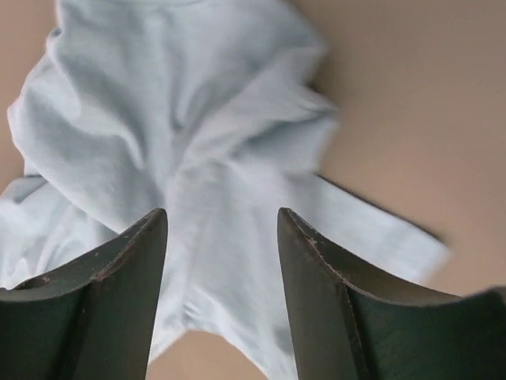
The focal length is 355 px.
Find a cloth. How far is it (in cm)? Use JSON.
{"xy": [212, 155], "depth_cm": 25.0}
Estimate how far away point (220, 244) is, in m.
0.279
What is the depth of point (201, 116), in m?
0.253
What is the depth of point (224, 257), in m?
0.282
